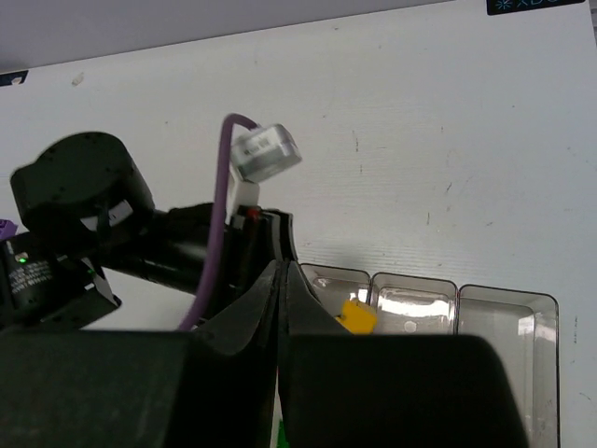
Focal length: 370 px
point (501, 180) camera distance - 40.7 cm
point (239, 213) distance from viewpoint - 25.1 cm
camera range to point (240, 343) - 6.9 cm
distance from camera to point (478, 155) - 42.5 cm
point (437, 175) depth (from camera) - 43.2 cm
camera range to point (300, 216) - 46.6 cm
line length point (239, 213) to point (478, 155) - 31.5 cm
